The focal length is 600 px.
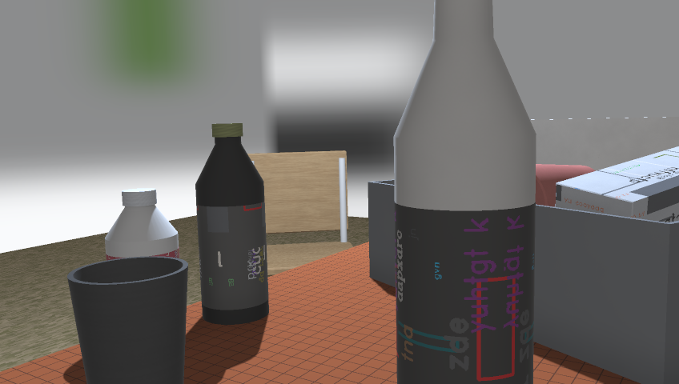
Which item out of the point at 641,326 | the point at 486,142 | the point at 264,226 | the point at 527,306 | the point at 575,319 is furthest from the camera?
the point at 264,226

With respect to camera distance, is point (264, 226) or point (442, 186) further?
point (264, 226)

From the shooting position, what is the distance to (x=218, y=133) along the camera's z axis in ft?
1.92

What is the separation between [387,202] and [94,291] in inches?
16.76

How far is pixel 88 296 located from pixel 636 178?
43.9 centimetres

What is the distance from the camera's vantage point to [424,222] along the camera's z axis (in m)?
0.30

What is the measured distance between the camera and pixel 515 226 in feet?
0.99

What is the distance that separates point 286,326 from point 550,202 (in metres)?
0.29

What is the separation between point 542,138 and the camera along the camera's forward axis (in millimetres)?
1081

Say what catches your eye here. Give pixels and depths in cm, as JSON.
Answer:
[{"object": "bottle", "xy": [231, 233], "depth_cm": 57.6}]

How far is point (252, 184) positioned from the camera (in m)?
0.58

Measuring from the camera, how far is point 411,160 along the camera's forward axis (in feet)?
1.01

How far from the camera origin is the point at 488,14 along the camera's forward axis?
310mm

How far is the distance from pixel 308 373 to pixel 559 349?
0.21m

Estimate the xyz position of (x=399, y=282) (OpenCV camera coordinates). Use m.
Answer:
(0.033, 0.050, 0.328)

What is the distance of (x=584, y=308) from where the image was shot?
0.47 metres

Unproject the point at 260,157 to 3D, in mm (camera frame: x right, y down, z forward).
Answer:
(-326, -144, 2487)

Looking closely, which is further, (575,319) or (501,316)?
(575,319)
